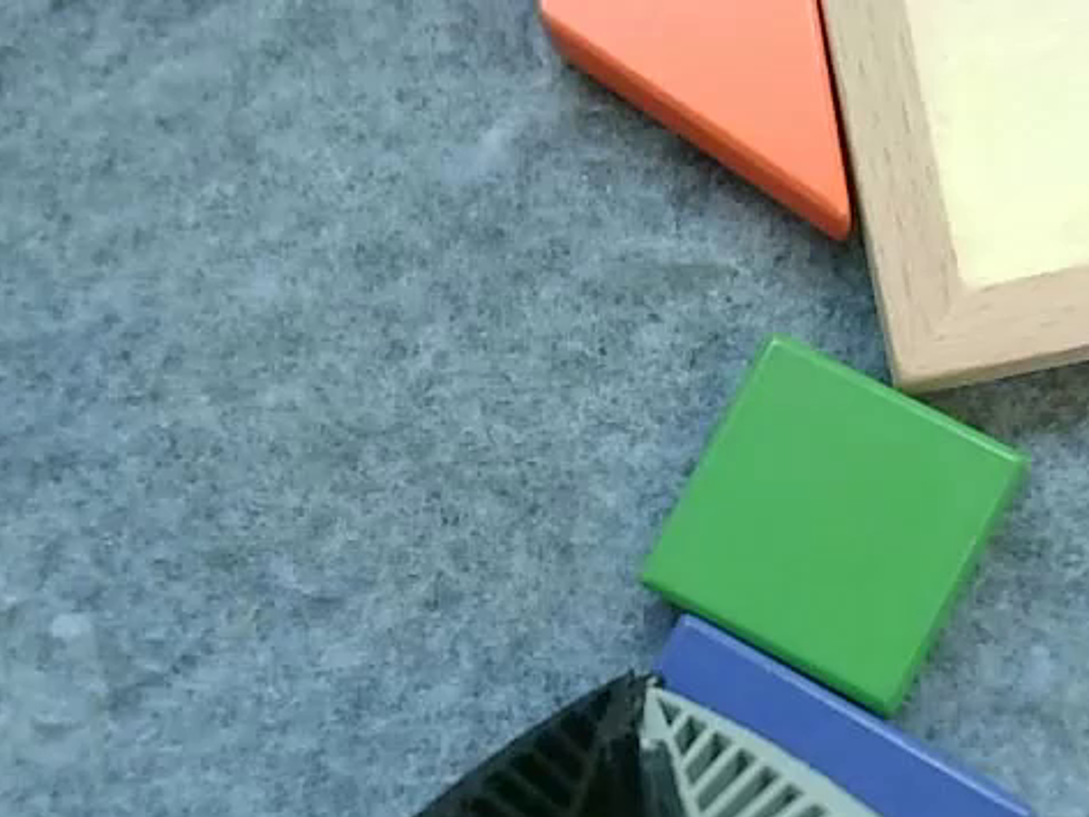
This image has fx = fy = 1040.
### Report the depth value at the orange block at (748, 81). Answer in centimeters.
~13.1 centimetres.

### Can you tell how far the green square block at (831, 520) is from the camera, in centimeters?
~12.5 centimetres.

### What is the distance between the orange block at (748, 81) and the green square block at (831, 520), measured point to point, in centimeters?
~5.6 centimetres.

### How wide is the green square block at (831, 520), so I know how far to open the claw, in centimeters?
~3.4 centimetres.

